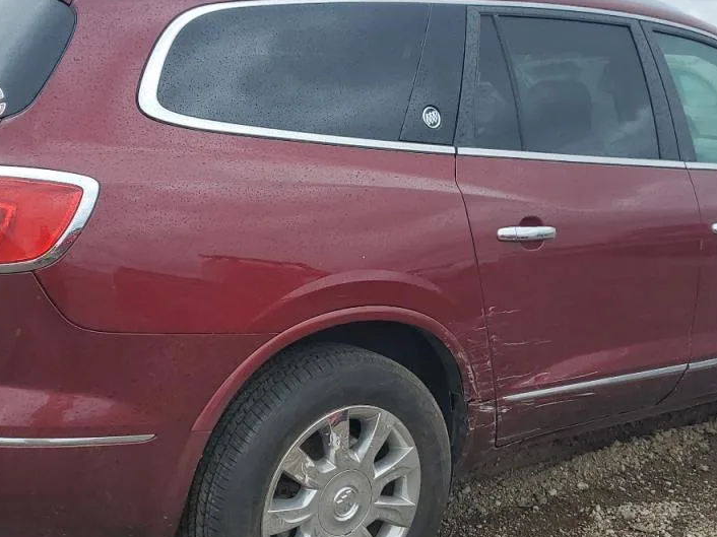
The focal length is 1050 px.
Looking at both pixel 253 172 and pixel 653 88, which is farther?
pixel 653 88

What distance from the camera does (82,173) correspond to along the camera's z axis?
2.32 meters

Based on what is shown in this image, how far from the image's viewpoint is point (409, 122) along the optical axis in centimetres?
289

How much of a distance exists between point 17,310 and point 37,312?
41 millimetres

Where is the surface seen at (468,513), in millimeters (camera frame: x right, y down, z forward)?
(377, 838, 3591)

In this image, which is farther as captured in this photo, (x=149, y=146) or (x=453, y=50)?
(x=453, y=50)

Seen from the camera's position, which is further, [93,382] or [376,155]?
[376,155]

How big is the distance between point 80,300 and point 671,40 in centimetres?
235

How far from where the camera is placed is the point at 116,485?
8.01 ft

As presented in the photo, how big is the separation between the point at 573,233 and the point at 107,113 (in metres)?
1.43

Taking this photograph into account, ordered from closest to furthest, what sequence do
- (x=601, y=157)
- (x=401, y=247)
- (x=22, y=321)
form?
(x=22, y=321) → (x=401, y=247) → (x=601, y=157)

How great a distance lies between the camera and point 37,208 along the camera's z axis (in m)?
2.27

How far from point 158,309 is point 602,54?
6.00ft

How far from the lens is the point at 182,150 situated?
8.05 feet

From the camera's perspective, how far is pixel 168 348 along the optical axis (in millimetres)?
2402

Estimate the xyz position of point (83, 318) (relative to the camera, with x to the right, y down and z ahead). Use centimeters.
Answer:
(-60, 11, 231)

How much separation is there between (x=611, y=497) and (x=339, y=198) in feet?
5.78

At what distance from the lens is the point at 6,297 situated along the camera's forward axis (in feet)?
7.45

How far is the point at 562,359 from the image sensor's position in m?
3.23

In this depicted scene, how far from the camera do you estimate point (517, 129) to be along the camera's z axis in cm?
312

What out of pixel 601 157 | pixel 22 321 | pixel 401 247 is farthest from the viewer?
pixel 601 157

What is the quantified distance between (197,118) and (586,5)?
1.53m

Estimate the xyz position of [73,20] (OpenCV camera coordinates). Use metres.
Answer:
(-0.67, -0.58, 2.51)
